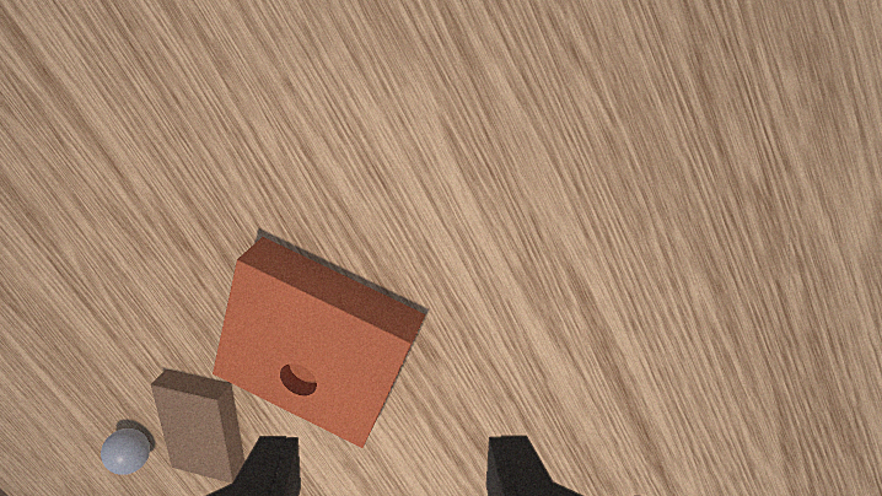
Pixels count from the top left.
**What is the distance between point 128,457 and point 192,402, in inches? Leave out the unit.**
4.4

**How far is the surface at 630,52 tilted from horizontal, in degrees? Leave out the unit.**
0

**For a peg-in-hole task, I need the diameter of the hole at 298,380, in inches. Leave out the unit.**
1.2

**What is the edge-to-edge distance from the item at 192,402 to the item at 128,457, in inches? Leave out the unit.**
1.2

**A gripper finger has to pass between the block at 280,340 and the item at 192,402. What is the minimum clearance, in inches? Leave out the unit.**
1.6

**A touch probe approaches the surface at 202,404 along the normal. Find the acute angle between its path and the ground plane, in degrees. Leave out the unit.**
89

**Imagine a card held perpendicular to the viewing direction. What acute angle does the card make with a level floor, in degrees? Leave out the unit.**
30

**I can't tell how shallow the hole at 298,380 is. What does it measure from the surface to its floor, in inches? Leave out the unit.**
0.6

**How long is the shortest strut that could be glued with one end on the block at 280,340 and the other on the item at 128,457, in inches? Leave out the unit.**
6.5

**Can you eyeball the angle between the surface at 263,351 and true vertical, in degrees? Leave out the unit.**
90

